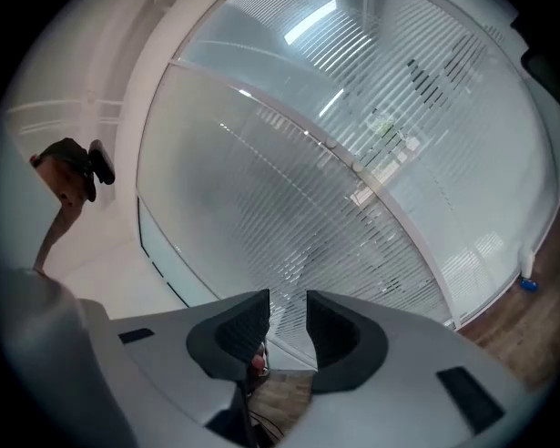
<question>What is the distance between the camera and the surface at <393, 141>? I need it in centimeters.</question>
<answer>Roughly 25.8 cm from the viewpoint.</answer>
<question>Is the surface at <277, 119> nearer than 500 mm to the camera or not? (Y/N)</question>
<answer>Y.</answer>
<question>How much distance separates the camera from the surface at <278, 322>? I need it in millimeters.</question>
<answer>I'd say 708 mm.</answer>
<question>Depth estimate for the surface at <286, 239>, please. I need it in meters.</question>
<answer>About 0.501 m.</answer>
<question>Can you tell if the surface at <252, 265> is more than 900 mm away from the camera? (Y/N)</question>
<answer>N.</answer>
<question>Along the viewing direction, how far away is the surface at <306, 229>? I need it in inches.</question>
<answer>Depth: 18.0 in.</answer>
